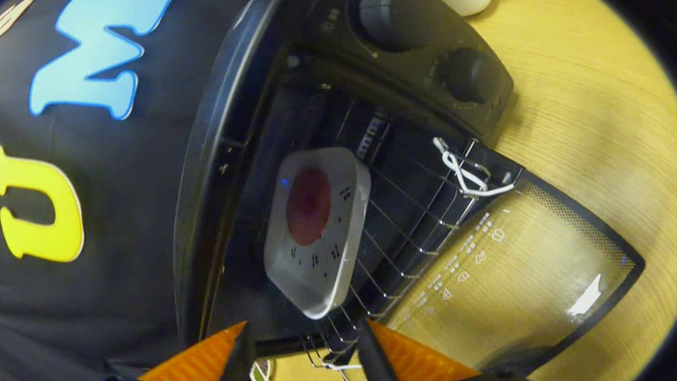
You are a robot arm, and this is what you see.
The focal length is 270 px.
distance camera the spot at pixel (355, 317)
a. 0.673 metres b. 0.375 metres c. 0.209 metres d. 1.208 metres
c
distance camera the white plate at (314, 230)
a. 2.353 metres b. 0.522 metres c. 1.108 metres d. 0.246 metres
d
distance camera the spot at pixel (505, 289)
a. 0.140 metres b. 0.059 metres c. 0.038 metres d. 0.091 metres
a
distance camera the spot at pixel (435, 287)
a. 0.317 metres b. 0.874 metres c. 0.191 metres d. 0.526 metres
c
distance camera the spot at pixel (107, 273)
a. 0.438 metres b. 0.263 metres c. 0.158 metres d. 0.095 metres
a
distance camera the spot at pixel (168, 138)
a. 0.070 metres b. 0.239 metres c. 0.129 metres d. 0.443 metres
d
